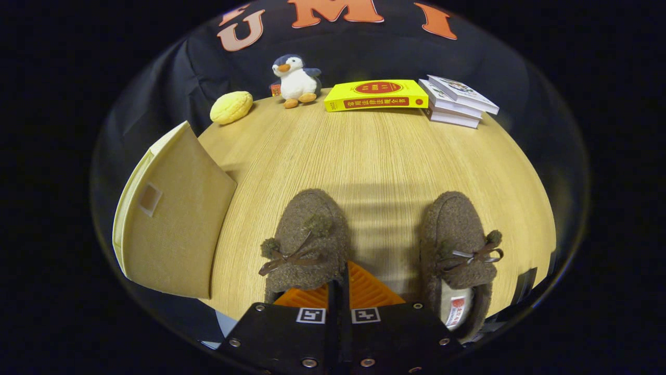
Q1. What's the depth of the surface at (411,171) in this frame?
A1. 0.258 meters.

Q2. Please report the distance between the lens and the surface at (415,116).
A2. 0.349 meters.

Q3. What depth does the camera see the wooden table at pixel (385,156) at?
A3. 0.284 meters.

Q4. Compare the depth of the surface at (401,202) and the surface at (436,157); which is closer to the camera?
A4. The surface at (401,202).

